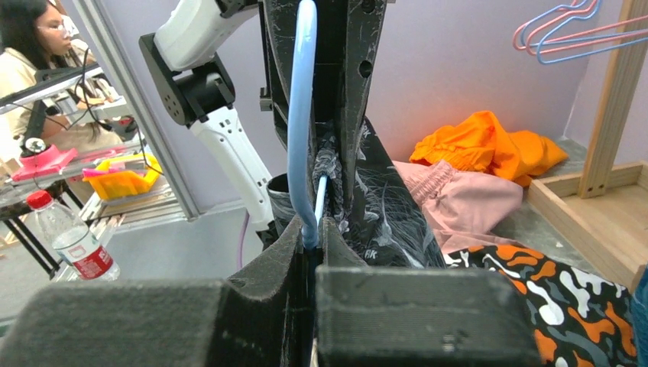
<question>Distance from camera: which is greater, the point at 17,153 or the point at 567,329?</question>
<answer>the point at 17,153</answer>
<question>Camera distance of the point at 47,180?</question>
<answer>about 1.14 m</answer>
<question>When you look at this photo, can you tell me which of the two, the point at 472,228 or the point at 396,106, is positioned farther away from the camera that took it?</question>
<answer>the point at 396,106</answer>
<question>what depth is the point at 468,208 at</question>
<answer>about 0.58 m</answer>
<question>How far from the camera would you say the point at 379,202 is?</question>
<answer>about 0.21 m</answer>
<question>what is distance between the point at 17,153 and the point at 47,180</question>
<answer>about 0.14 m</answer>
<question>Estimate the true distance between the point at 468,208 and the point at 396,106.</question>
<answer>about 0.32 m</answer>
